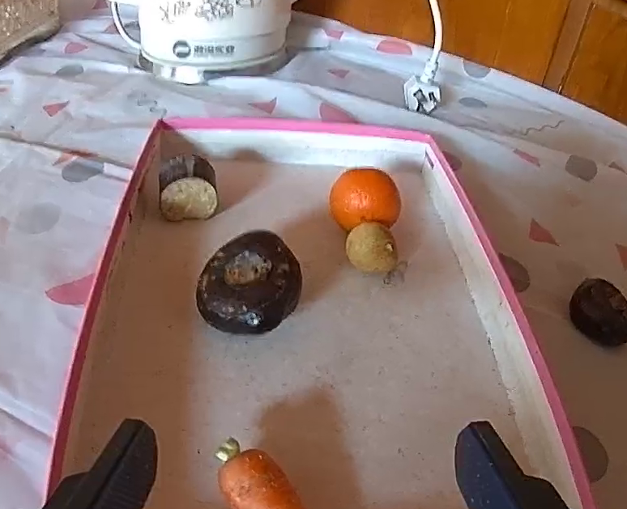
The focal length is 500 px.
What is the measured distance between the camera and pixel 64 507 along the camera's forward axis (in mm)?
71

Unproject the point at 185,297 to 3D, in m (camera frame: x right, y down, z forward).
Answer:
(-0.061, 0.020, 0.233)

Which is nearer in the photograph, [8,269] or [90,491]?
[90,491]

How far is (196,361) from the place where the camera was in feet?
0.678

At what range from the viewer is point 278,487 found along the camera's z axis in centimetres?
15.1

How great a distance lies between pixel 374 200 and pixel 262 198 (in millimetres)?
74

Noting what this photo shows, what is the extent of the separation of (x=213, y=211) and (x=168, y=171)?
0.035 meters

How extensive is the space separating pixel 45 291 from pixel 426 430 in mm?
195

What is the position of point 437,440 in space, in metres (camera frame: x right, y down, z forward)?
(0.052, 0.076, 0.192)

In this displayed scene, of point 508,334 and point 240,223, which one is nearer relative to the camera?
point 508,334

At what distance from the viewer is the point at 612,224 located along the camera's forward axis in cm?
35.7

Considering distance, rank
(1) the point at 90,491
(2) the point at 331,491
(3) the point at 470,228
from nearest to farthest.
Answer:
(1) the point at 90,491 < (2) the point at 331,491 < (3) the point at 470,228

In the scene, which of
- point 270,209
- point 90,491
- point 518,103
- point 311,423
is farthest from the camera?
point 518,103

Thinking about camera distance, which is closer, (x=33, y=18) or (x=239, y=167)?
(x=239, y=167)

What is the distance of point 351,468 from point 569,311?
0.168 metres

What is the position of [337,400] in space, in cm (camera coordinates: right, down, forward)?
(1.0, 6.1, 20.1)

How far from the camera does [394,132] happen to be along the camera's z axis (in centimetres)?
33.2

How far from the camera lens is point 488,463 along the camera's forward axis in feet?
0.298

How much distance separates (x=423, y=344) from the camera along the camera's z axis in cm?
23.0

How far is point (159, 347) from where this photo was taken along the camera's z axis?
20.9 centimetres

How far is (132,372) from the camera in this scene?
0.646ft
